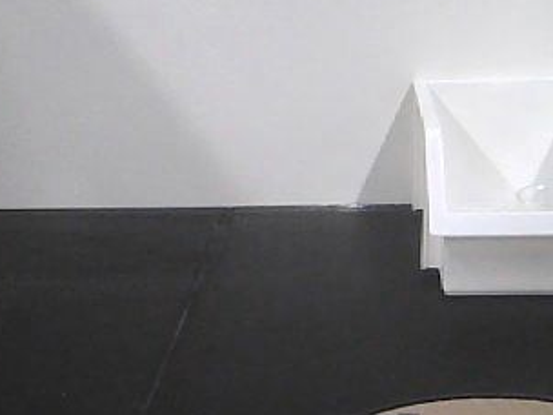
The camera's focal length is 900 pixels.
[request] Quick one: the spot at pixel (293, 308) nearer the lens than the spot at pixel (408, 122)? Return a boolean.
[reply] true
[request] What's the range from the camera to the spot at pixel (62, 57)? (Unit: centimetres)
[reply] 82.0
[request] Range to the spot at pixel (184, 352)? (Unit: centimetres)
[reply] 57.0
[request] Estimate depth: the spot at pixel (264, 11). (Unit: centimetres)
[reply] 79.0
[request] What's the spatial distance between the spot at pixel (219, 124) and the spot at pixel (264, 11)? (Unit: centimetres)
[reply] 10.9
